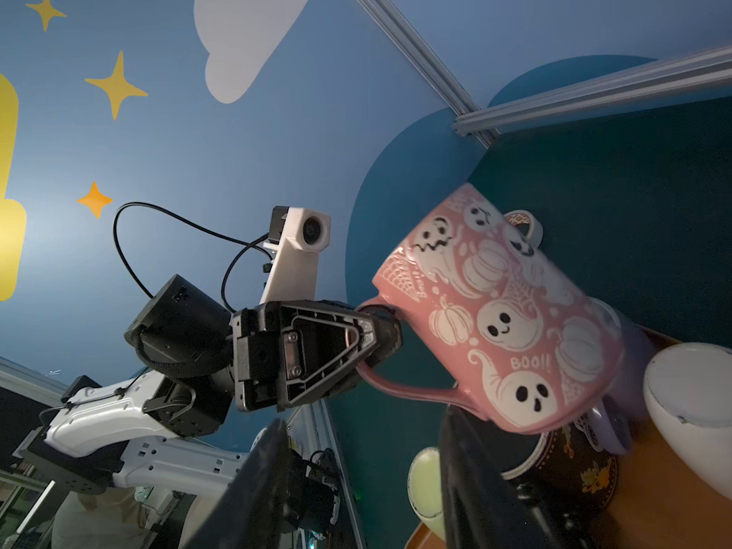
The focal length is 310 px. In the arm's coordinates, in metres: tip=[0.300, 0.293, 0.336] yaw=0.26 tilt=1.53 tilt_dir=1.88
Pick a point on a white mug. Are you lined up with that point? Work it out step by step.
White mug: pixel (713, 384)
Spot straight below the gripper: below the image
Offset right in the image ≈ 0.101 m
Offset up in the image ≈ 0.078 m
Image right, in the arm's axes = (cos(yaw), sin(yaw)) = (cos(0.26), sin(0.26)) = (0.966, 0.257)
Image up, in the arm's axes = (-sin(yaw), cos(yaw)) = (-0.257, 0.966)
Move = offset right · image right + offset up · image up = 0.101 · (0.966, 0.257) + 0.078 · (-0.257, 0.966) = (0.078, 0.101) m
New position = tip + move = (0.300, 0.293) + (0.078, 0.101) = (0.378, 0.394) m
Distance to move = √(0.078² + 0.101²) = 0.128 m
Lined up (within 0.02 m)? 0.128 ≥ 0.02, so no
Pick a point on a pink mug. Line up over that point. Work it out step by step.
Pink mug: pixel (525, 342)
Spot straight below the gripper: below the image
Offset right in the image ≈ 0.044 m
Offset up in the image ≈ 0.064 m
Image right, in the arm's axes = (cos(yaw), sin(yaw)) = (cos(0.26), sin(0.26)) = (0.966, 0.257)
Image up, in the arm's axes = (-sin(yaw), cos(yaw)) = (-0.257, 0.966)
Move = offset right · image right + offset up · image up = 0.044 · (0.966, 0.257) + 0.064 · (-0.257, 0.966) = (0.026, 0.073) m
New position = tip + move = (0.300, 0.293) + (0.026, 0.073) = (0.326, 0.366) m
Distance to move = √(0.026² + 0.073²) = 0.077 m
Lined up to begin with (within 0.02 m)? 0.077 ≥ 0.02, so no
